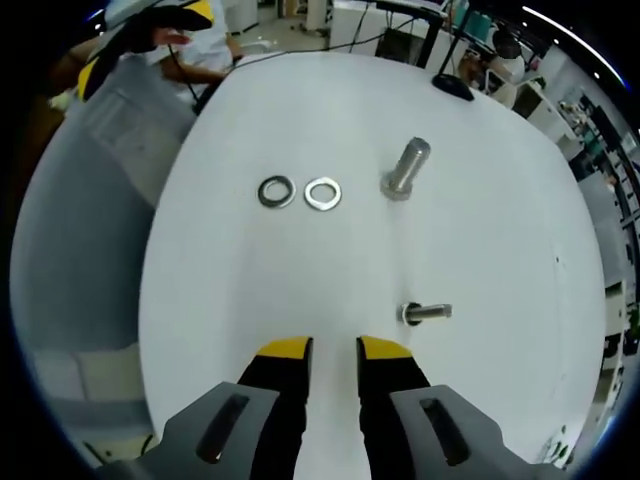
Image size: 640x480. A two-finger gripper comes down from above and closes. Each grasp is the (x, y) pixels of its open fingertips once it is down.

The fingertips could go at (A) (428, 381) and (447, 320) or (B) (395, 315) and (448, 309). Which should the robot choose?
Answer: B

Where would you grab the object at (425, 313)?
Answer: [[417, 329], [430, 296]]

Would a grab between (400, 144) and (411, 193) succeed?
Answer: Yes

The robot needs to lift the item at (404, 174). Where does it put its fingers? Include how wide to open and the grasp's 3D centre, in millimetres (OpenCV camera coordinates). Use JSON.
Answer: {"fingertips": [[387, 155], [427, 180]], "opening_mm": 40, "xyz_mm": [70, -66, 166]}

